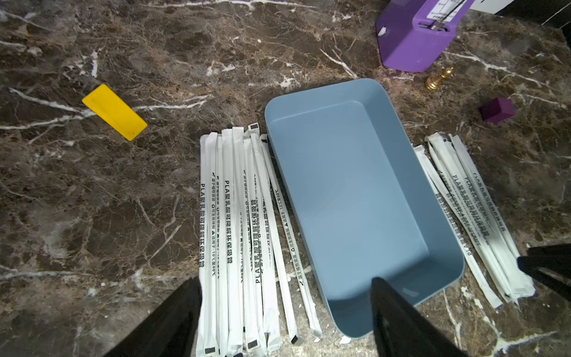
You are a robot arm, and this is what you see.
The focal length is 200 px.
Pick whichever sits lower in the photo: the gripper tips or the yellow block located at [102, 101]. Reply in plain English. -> The gripper tips are lower in the photo.
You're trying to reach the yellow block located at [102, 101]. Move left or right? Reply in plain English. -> The yellow block? left.
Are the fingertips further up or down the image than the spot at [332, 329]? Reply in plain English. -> The fingertips are further up in the image.
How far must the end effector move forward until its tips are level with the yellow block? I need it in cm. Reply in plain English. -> Looks like 17.4cm.
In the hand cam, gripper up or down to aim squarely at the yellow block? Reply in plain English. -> Should be up.
